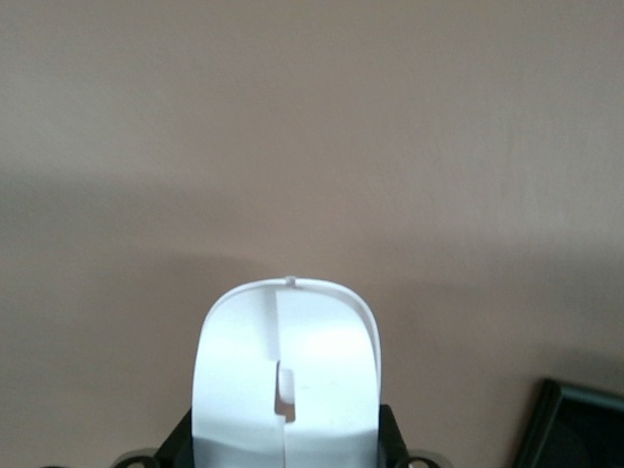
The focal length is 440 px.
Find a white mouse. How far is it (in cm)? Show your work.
Position in the image: (287, 367)
Opposite edges: (192, 409), (378, 409)
Apparent span = 378 - 192 = 186 px
Actual span ~ 5.4 cm
Depth = focal length * actual span / apparent span = 440 * 5.4 / 186 = 12.8 cm
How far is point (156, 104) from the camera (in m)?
0.206
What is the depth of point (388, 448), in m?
0.128
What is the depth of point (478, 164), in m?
0.217
